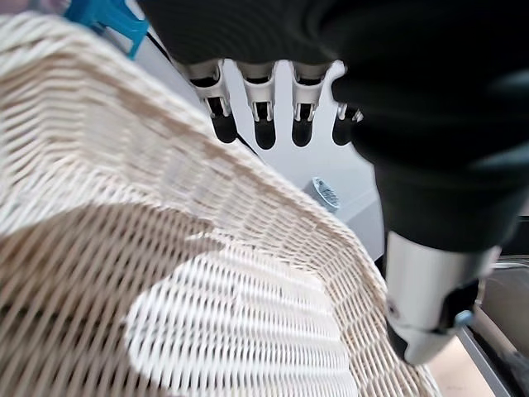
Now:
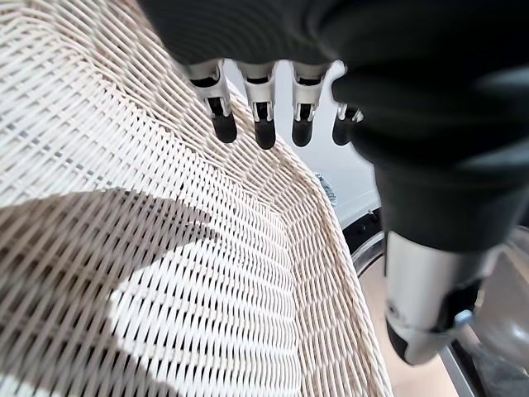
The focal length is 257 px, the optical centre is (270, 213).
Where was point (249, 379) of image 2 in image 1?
out of view
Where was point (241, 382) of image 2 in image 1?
out of view
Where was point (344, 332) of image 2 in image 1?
out of view
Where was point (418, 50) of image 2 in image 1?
on the gripper
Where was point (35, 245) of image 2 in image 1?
out of view
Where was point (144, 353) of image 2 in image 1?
out of view
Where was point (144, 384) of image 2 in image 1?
out of view
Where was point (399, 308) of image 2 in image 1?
on the gripper
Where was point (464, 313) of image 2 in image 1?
on the gripper
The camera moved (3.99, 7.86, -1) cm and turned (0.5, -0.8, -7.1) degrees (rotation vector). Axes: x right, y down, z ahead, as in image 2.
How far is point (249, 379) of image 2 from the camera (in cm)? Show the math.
Match in image 1: out of view, so can't triangulate
Estimated depth ≈ 17.4 cm
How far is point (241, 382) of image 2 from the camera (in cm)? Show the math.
Match in image 1: out of view, so can't triangulate
Estimated depth ≈ 16.9 cm
